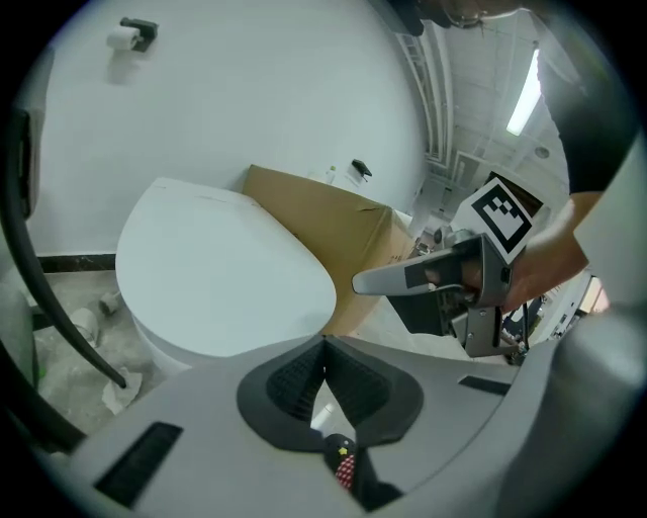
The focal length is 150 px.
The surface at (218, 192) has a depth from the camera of forty-nine centimetres.
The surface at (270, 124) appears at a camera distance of sixty-six centimetres.
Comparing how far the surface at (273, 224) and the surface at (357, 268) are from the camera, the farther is the surface at (273, 224).
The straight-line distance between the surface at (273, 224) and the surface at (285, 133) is seventy centimetres.
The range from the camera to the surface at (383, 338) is ninety-four centimetres.
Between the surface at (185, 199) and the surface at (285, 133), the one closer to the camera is the surface at (185, 199).
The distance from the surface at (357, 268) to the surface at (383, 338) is eighty-four centimetres.
